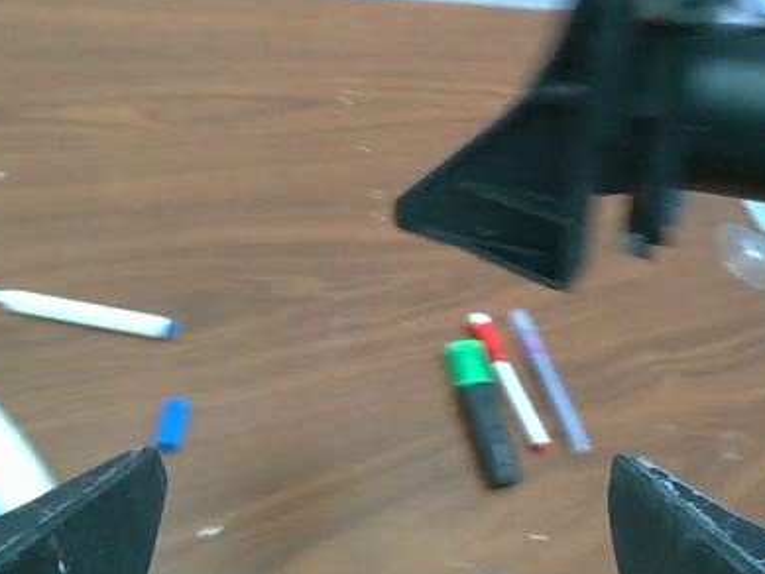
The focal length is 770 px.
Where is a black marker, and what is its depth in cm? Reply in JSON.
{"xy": [467, 354], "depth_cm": 54.4}
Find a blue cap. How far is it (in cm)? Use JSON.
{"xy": [174, 417], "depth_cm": 44.6}
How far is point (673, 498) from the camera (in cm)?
11.8
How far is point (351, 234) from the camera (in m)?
0.581
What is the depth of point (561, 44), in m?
0.221
